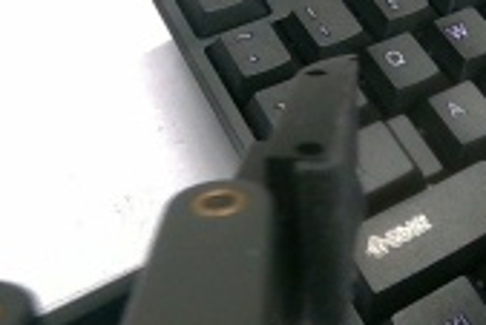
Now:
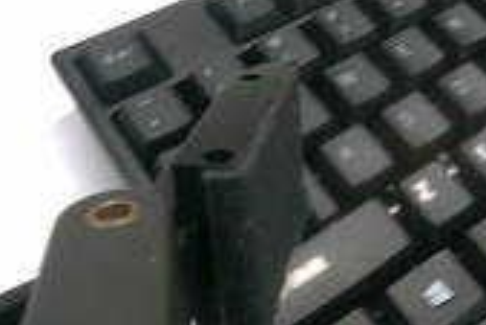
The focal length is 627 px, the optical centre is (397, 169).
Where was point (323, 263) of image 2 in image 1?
[427, 223]
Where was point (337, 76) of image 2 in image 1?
[447, 28]
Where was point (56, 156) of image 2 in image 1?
[144, 89]
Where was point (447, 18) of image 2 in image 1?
out of view
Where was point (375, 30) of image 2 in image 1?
out of view
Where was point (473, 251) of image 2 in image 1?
out of view
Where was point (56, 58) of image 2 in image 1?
out of view
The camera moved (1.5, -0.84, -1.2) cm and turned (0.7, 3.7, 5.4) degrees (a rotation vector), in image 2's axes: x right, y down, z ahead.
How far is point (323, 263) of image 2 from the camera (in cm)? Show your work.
In image 1: (427, 223)
Lens distortion: small
With the camera's turn undone = (427, 223) rotated by (-0.7, -3.7, -5.4) degrees = (392, 229)
Shift in x = 392 - 323 = 69 px
Pixels from centre = 392 - 397 = -5 px
Depth = (focal length * move right - pixels from centre * move ahead) / shift = (627 * 1.5 - (-5) * (-1.2)) / 69 = (940.5 - 6) / 69 = 934.5 / 69 = 13.5 cm
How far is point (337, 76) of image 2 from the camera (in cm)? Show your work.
In image 1: (447, 28)
Lens distortion: small
With the camera's turn undone = (447, 28) rotated by (-0.7, -3.7, -5.4) degrees = (393, 34)
Shift in x = 393 - 337 = 56 px
Pixels from centre = 393 - 397 = -4 px
Depth = (focal length * move right - pixels from centre * move ahead) / shift = (627 * 1.5 - (-4) * (-1.2)) / 56 = (940.5 - 4.8) / 56 = 935.7 / 56 = 16.7 cm
